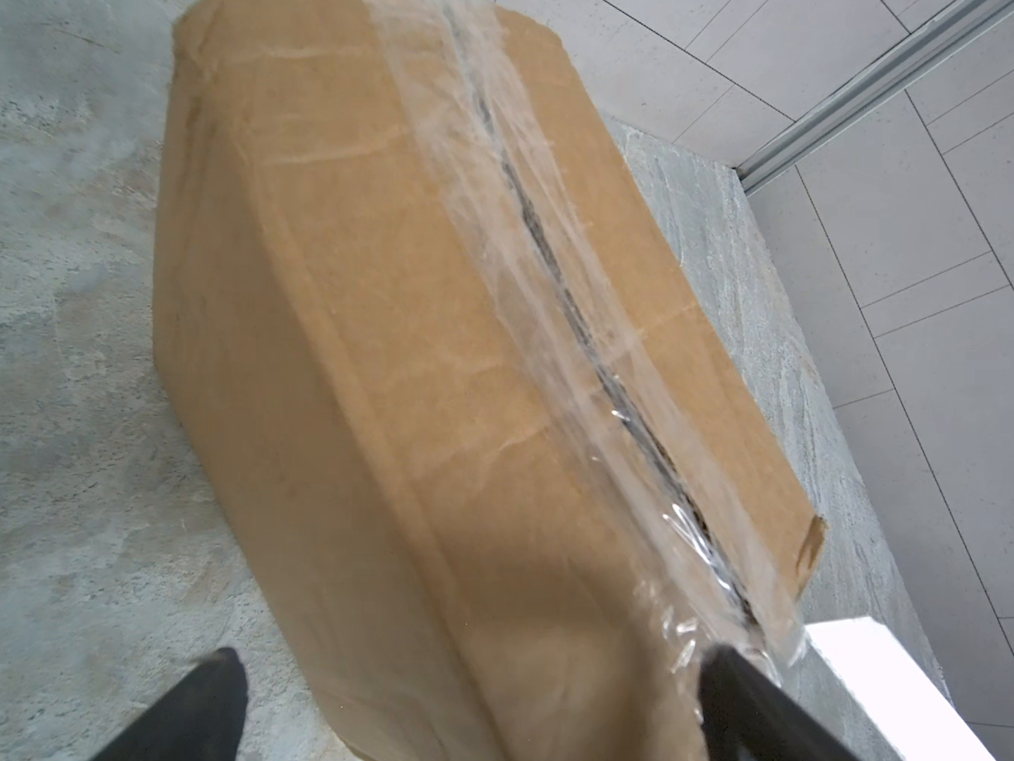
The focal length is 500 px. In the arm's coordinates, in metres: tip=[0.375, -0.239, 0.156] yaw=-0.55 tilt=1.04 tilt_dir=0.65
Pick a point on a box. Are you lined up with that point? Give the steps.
Box: at (468, 409)
Spot straight below the gripper: (467, 675)
Gap right in the image ≈ -0.009 m
Gap up in the image ≈ 0.042 m
Image right, in the arm's axes = (cos(yaw), sin(yaw)) = (cos(-0.55), sin(-0.55)) = (0.853, -0.523)
Image up, in the arm's axes = (-sin(yaw), cos(yaw)) = (0.523, 0.853)
Move = gap right * image right + gap up * image up = -0.009 * (0.853, -0.523) + 0.042 * (0.523, 0.853) = (0.014, 0.041) m
Target = tip + move = (0.375, -0.239) + (0.014, 0.041) = (0.389, -0.198) m
Length of the move = sqrt(0.014^2 + 0.041^2) = 0.043 m
Lined up (within 0.02 m)? 0.043 >= 0.02, so no
